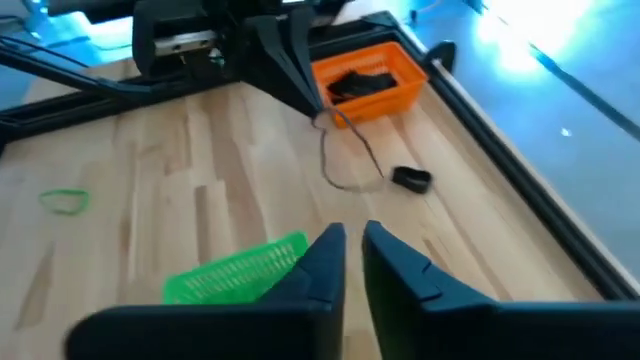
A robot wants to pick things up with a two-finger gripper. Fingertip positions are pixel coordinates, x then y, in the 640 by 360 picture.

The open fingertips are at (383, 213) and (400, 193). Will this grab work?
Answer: No

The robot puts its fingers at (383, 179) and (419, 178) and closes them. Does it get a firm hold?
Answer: No

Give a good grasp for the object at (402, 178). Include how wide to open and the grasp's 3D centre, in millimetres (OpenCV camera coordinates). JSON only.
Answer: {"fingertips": [[396, 197], [415, 164]], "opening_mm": 61, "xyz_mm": [106, -1, 432]}

